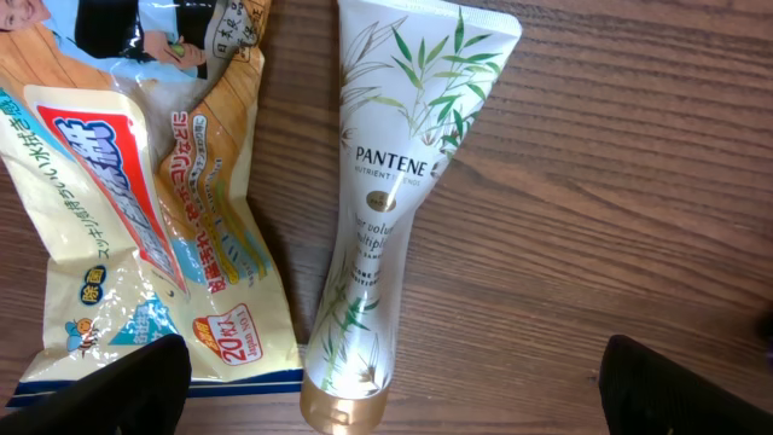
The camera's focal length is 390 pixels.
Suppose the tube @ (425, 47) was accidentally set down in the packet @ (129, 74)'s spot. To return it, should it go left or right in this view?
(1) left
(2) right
2
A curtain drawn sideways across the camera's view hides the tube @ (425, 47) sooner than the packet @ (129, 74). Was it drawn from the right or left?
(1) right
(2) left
1
